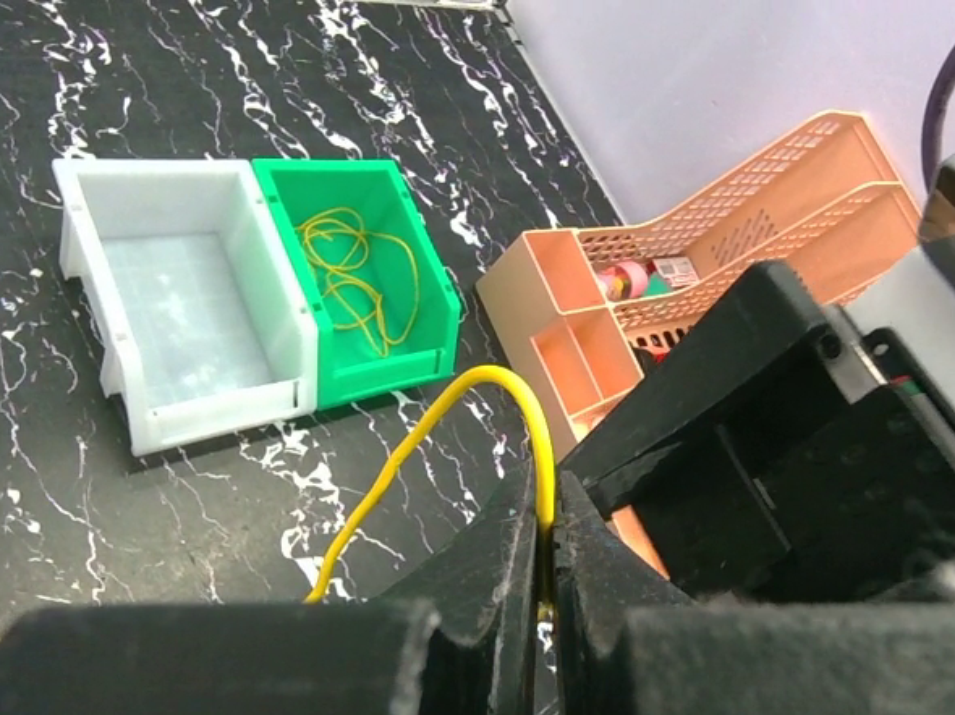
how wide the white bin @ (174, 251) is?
Maybe 12.4 cm.

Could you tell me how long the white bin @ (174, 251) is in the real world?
I make the white bin @ (174, 251) about 18.5 cm.

